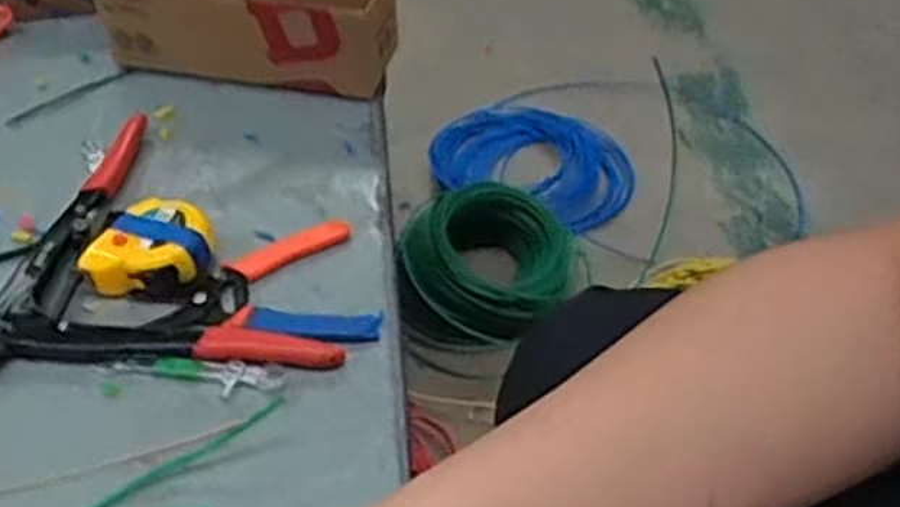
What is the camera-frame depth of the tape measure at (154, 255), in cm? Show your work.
Edges: (77, 260), (215, 235)
Physical span across the line of sight: about 9.4 cm
Span in the image = sqrt((215 - 77)^2 + (260 - 235)^2) = 140 px
Focal length: about 960 px
Depth = focal length * physical span / span in the image = 960 * 9.4 / 140 = 64.5 cm
